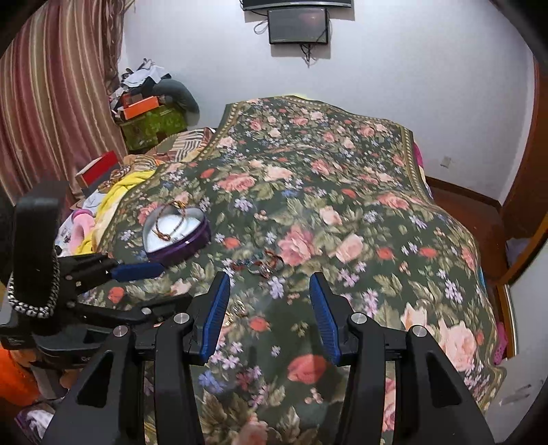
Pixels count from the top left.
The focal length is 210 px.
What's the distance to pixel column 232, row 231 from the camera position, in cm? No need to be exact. Approximately 30 centimetres.
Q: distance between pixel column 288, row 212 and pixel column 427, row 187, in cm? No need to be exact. That's roughly 59 centimetres.
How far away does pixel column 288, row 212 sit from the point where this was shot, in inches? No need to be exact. Estimated at 12 inches.
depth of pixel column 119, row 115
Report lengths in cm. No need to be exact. I'd estimate 124 centimetres.
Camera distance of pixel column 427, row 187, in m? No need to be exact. 0.56 metres, roughly.
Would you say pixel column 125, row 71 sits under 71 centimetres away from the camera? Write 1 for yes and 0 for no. 0
